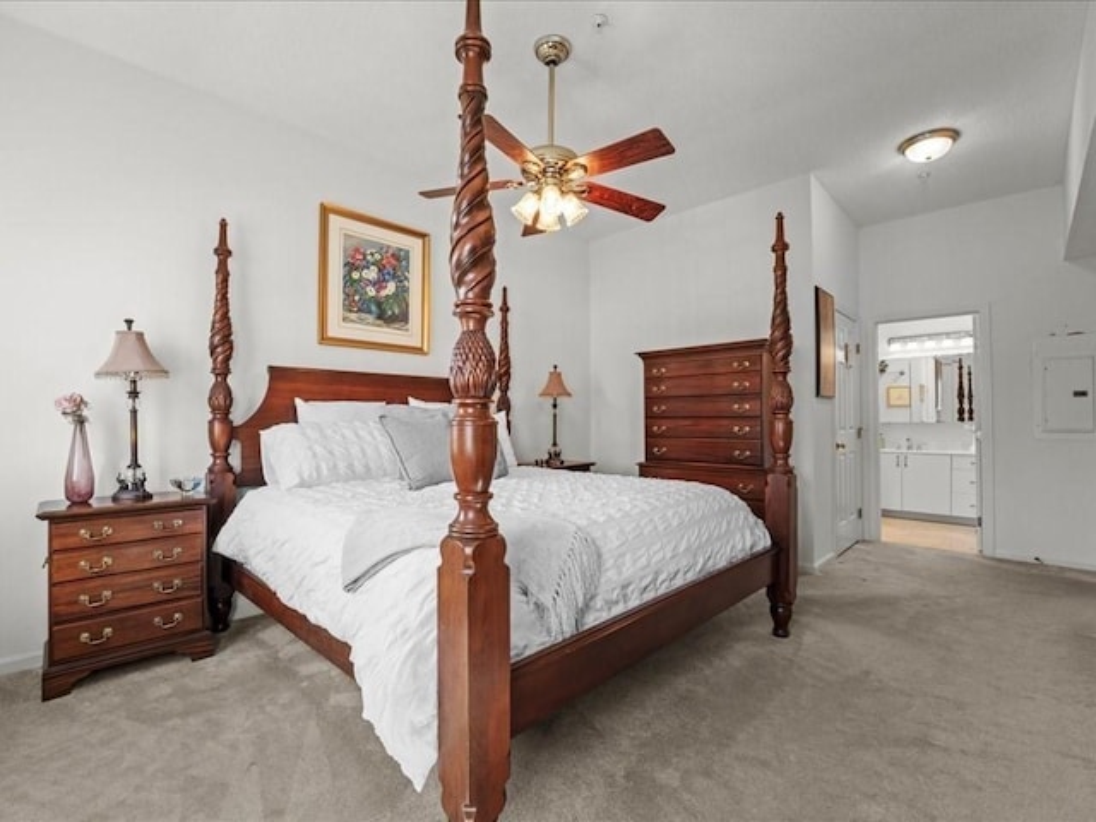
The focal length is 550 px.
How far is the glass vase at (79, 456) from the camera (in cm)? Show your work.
Edges: (79, 417), (79, 505)
Real span ≈ 37.8 cm
Span in pixels = 505 - 417 = 88 px
Distance from the camera = focal length · real span / span in pixels = 550 · 37.8 / 88 = 236.2 cm
